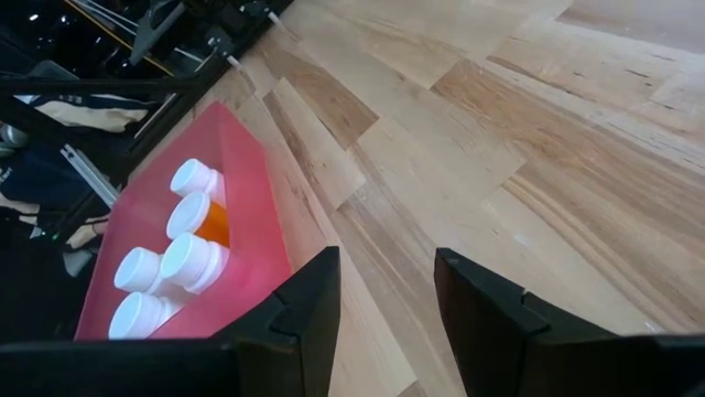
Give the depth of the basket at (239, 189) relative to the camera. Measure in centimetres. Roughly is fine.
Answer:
30 centimetres
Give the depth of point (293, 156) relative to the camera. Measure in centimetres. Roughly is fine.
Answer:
38 centimetres
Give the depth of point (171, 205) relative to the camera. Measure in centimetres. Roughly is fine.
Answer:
45 centimetres
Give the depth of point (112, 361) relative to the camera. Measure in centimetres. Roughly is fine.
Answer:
3 centimetres
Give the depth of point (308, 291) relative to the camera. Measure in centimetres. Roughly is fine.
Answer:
8 centimetres
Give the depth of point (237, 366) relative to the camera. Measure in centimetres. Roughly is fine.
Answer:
4 centimetres
